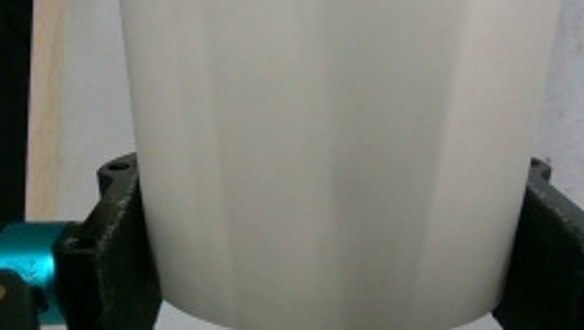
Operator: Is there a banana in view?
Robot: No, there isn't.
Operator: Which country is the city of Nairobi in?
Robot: Kenya
Operator: the depth at the cup at (333,115)?
Robot: 6.7cm
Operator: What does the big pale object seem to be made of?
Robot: Probably plastic
Operator: What is the depth value of the surface at (29,209)?
Robot: 17.0cm
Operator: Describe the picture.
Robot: A close-up shows a large, smooth, off-white rounded object, possibly a cup, between two black gripper fingers, with a shiny teal part at the left.
Operator: the depth at the surface at (52,176)?
Robot: 17.2cm
